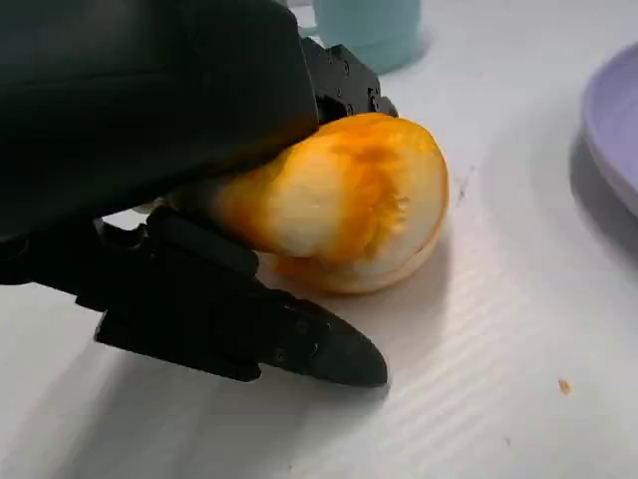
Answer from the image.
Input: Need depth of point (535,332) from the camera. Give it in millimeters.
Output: ~122 millimeters.
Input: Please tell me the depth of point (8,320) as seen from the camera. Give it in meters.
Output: ~0.192 meters.
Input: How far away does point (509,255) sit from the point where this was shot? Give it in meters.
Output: ~0.143 meters.
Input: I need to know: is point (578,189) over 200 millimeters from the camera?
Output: Nope.
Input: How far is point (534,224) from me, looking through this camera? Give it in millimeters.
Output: ~149 millimeters.
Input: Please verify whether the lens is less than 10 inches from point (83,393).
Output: Yep.
